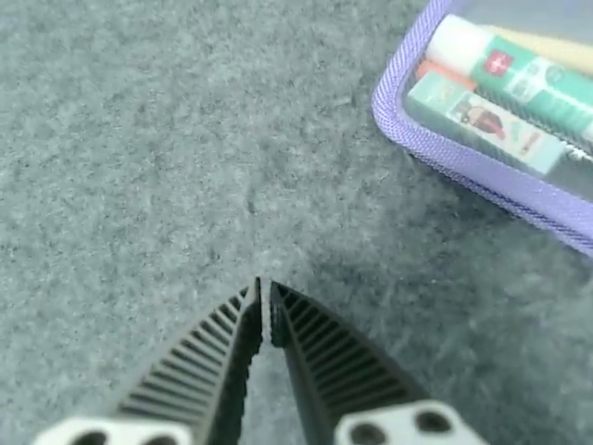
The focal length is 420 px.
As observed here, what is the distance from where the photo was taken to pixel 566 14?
7.54 inches

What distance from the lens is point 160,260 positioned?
0.593 feet

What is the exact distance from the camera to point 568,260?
15.5 centimetres

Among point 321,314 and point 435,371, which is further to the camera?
point 435,371

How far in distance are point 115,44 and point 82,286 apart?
13.4 cm

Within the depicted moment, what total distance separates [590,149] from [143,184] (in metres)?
0.189

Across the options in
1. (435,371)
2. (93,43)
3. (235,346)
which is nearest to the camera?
(235,346)

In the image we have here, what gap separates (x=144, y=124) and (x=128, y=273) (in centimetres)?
7.5

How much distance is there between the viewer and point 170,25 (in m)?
0.229

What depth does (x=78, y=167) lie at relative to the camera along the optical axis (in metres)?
0.205

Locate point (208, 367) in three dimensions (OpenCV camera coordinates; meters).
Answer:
(-0.019, 0.031, 0.091)

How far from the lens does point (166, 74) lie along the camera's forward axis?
0.217 meters

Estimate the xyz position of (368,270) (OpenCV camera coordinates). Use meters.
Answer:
(0.029, 0.019, 0.166)

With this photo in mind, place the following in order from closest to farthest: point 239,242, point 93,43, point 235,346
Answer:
point 235,346
point 239,242
point 93,43

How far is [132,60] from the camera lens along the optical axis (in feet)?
0.734

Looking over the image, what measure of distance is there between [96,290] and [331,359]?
127 mm

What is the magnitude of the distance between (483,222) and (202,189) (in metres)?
0.119

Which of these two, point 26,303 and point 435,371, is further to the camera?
point 26,303

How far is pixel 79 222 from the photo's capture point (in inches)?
7.64

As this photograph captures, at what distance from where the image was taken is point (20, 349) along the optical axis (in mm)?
177

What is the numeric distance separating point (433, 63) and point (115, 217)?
0.154m

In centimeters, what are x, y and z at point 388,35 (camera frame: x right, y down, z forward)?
(4.5, -9.1, 20.3)

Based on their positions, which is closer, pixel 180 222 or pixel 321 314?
pixel 321 314
